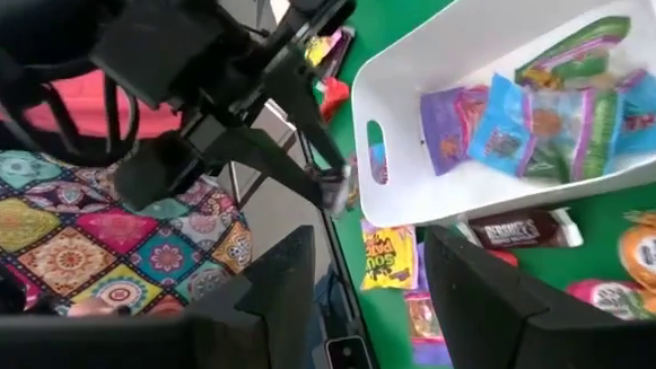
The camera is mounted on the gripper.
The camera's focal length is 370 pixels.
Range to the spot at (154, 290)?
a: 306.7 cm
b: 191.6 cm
b

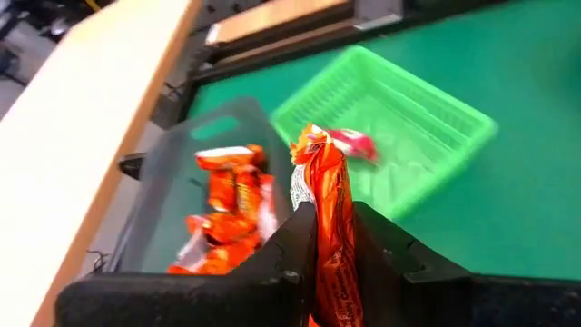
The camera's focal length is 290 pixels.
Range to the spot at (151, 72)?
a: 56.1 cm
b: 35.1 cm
a

